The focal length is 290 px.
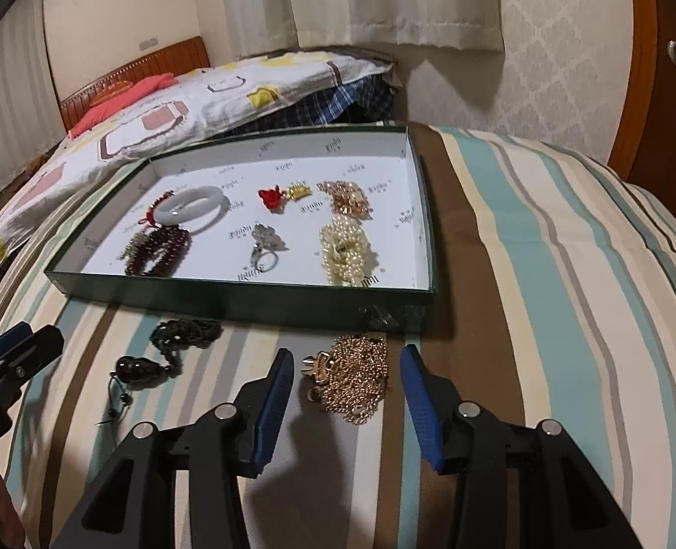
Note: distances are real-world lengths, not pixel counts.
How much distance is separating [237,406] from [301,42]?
4.395 ft

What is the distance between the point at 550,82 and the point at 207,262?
0.814m

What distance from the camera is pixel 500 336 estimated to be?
0.438 ft

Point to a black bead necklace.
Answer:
[179,339]

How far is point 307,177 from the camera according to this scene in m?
0.264

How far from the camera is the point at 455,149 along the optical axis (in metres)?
0.279

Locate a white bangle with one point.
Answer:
(193, 206)

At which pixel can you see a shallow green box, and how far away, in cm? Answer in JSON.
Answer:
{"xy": [241, 303], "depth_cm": 14.2}

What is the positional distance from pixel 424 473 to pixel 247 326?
118 mm

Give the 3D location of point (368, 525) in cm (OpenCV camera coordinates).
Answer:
(1.2, 9.9, 8.2)

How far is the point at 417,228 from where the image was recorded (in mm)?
181

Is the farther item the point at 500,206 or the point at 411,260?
the point at 500,206

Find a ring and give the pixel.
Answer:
(264, 249)

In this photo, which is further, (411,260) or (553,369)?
(411,260)

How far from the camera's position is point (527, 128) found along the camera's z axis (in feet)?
1.910

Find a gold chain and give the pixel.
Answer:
(354,377)

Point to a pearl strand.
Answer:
(347, 251)

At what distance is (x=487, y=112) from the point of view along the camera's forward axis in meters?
0.654

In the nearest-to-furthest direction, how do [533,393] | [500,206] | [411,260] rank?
1. [533,393]
2. [411,260]
3. [500,206]

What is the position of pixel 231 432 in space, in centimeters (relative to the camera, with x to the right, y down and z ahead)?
(-3.0, 4.4, 6.9)

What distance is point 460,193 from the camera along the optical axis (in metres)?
0.224

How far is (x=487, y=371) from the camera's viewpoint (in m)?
0.122

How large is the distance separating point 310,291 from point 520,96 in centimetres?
80.0
